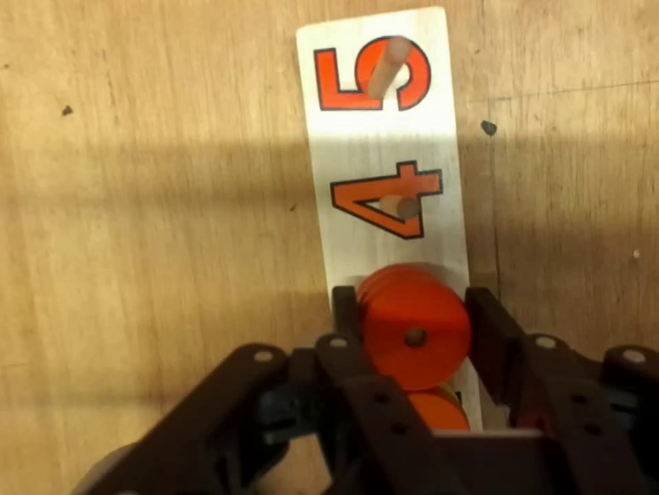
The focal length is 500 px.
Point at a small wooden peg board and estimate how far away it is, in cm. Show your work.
Location: (384, 155)
Edges: (312, 164), (457, 149)
Span in pixels = sqrt((457 - 312)^2 + (164 - 149)^2) = 146 px
True span ≈ 5.6 cm
Distance = focal length * true span / span in pixels = 500 * 5.6 / 146 = 19.2 cm
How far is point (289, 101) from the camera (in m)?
0.193
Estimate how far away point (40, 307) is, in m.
0.206
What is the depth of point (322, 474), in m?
0.214
